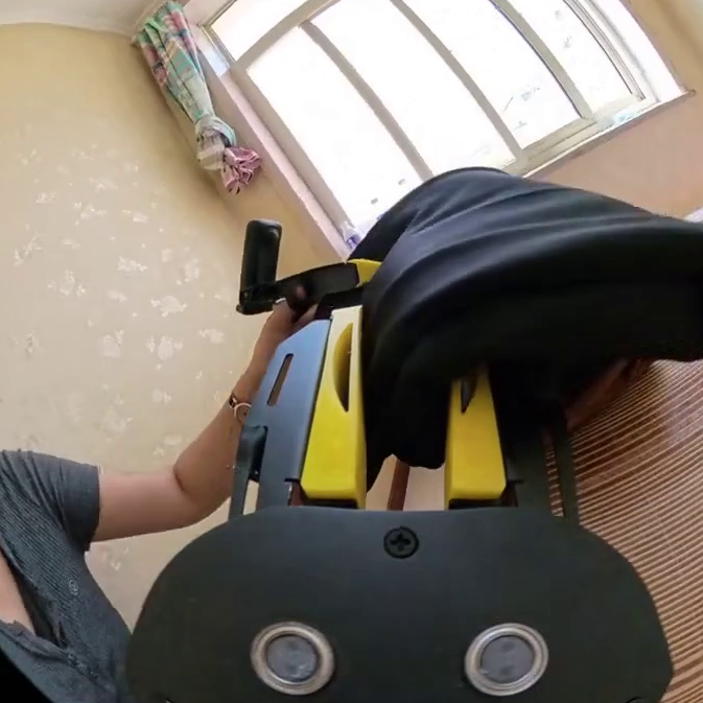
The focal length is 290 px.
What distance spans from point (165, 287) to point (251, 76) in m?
1.180

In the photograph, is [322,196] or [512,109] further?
[322,196]

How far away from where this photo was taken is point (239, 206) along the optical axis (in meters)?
1.198

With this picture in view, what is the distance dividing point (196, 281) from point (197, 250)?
0.145 metres

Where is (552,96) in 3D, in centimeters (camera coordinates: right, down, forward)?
(77.7, -102.7, 70.2)

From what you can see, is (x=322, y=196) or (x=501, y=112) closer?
(x=501, y=112)

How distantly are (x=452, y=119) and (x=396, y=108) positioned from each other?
24.8cm

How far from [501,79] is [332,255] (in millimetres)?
1064

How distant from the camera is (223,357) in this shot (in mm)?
920

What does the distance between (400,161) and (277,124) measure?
632 millimetres

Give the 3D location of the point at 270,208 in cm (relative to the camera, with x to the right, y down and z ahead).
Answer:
(-37.7, -61.4, 117.9)

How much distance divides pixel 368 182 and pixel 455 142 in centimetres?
41.5

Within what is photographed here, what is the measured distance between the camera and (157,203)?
88.3 centimetres

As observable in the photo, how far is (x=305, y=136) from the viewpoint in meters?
1.125

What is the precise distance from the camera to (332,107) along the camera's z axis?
1.032 m

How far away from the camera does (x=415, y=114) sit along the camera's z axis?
0.945 meters

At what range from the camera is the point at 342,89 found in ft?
3.211

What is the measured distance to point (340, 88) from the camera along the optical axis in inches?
38.51

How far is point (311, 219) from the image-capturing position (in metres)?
1.160

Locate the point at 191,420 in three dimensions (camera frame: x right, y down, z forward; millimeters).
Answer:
(-442, 194, 749)
